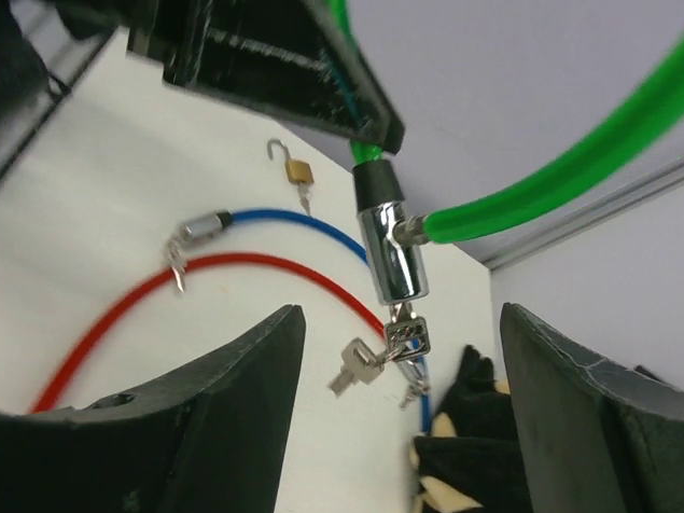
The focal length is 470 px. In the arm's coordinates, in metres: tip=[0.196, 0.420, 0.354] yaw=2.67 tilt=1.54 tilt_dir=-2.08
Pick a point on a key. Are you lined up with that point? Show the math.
Key: at (405, 329)
Where the gripper would land if lowered vertically: (72, 476)
Error right in the picture ≈ 0.026 m
Error up in the picture ≈ 0.013 m
Picture right, in the arm's axes = (cos(yaw), sin(yaw)) = (cos(2.67), sin(2.67)) = (-0.891, 0.454)
Picture up, in the arm's axes = (-sin(yaw), cos(yaw)) = (-0.454, -0.891)
Move = error right × picture right + error up × picture up = 0.026 × (-0.891, 0.454) + 0.013 × (-0.454, -0.891) = (-0.029, 0.000) m
Target = tip + move = (0.196, 0.420) + (-0.029, 0.000) = (0.167, 0.420) m
Distance to move = √((-0.029)² + 0.000²) = 0.029 m
Lined up (within 0.02 m)? 0.029 ≥ 0.02, so no
